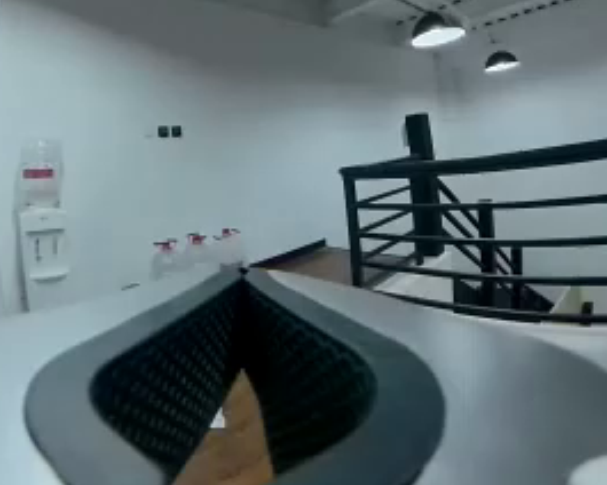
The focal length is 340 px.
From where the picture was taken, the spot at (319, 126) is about 3.81 m away.
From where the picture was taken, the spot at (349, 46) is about 4.03 m away.
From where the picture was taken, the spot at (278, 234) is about 3.60 m away.
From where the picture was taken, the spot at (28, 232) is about 1.78 m away.
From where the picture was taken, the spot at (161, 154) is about 2.57 m away.
